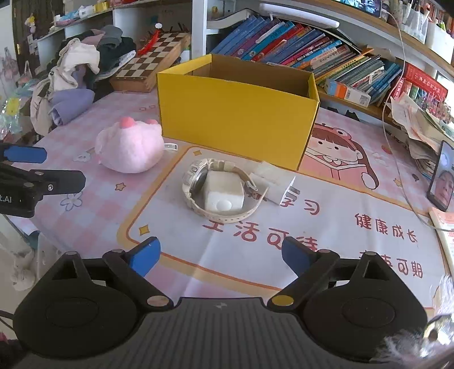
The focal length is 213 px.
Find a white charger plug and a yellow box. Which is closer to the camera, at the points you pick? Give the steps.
White charger plug: at (280, 184), depth: about 25.2 cm
Yellow box: at (235, 116), depth: about 28.6 cm
Compare the depths: 25.2 < 28.6
Closer: white charger plug
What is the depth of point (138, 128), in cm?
24.2
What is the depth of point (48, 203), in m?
0.239
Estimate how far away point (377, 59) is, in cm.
42.6
